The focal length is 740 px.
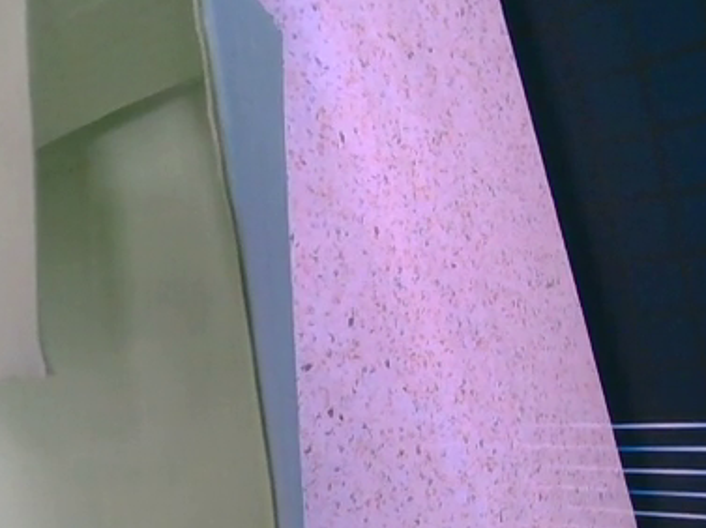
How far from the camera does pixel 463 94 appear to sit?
378mm

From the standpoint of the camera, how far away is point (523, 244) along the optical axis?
1.361 ft

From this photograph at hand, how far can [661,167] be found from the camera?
443mm

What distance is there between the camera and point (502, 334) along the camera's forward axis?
1.247 feet

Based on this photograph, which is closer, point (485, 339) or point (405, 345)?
point (405, 345)

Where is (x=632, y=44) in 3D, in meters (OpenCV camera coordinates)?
(0.150, -0.118, 0.429)

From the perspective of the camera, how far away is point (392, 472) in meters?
0.288

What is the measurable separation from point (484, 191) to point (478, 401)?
0.107 meters

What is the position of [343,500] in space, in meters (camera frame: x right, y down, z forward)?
(-0.003, 0.086, 0.261)

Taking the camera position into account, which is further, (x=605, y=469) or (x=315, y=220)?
(x=605, y=469)

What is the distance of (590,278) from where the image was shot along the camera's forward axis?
19.25 inches

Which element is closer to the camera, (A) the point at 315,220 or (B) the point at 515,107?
(A) the point at 315,220

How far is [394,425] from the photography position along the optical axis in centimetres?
29.3

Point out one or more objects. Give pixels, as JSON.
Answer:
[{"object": "paper box", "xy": [128, 356]}]

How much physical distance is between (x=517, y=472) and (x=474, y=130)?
17.5 centimetres

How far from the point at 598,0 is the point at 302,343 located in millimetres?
286

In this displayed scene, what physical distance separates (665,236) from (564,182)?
67mm

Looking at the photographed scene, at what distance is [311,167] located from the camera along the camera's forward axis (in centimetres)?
27.3
